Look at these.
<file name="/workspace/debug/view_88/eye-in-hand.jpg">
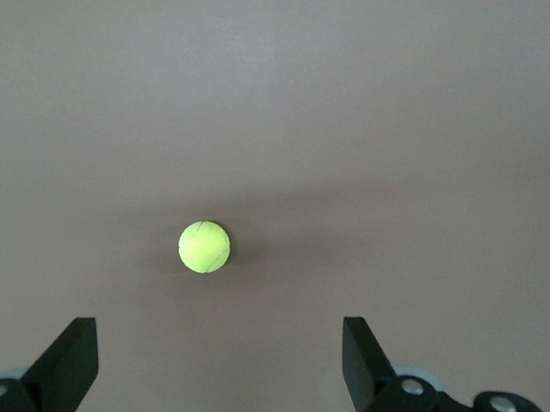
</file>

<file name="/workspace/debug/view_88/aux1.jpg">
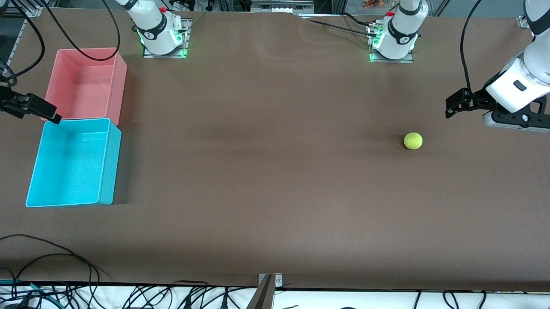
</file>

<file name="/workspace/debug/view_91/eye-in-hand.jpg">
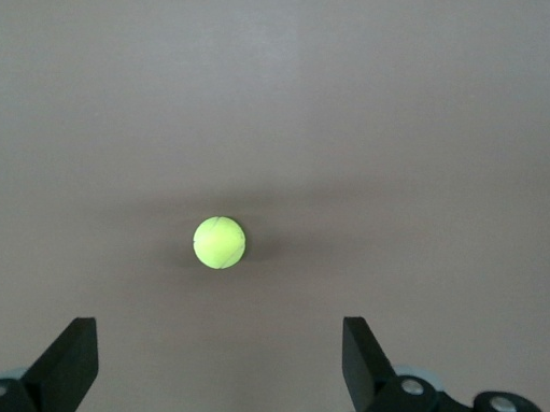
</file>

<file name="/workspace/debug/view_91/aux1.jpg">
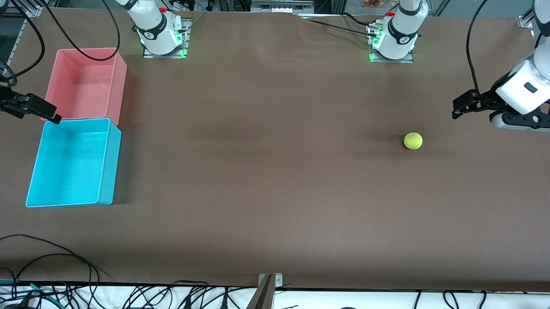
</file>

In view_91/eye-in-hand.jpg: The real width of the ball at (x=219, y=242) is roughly 7cm.
